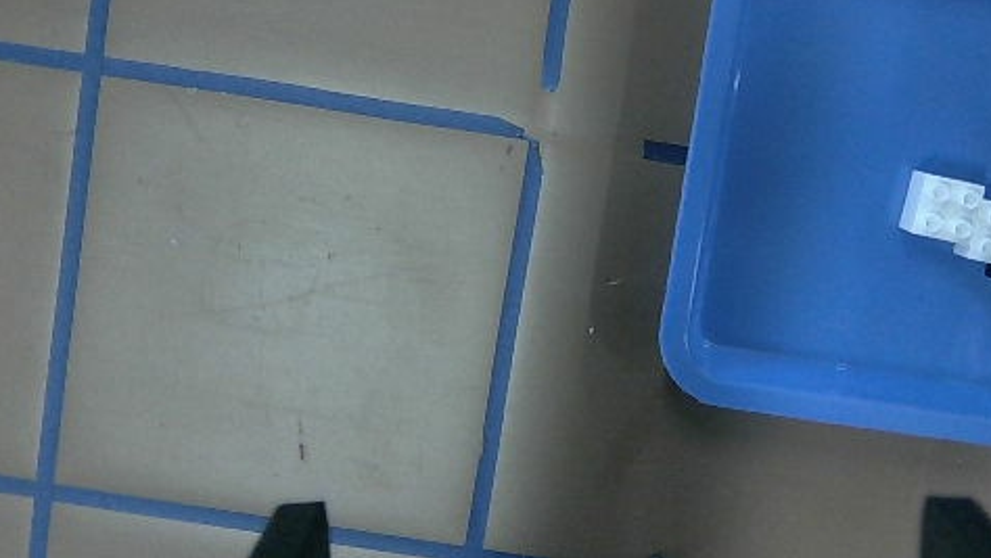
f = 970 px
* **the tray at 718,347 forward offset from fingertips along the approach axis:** 35.7 cm.
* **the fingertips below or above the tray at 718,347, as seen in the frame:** Below.
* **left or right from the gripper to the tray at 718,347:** Right.
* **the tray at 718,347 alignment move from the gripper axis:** Right by 7.5 cm; down by 8.1 cm.
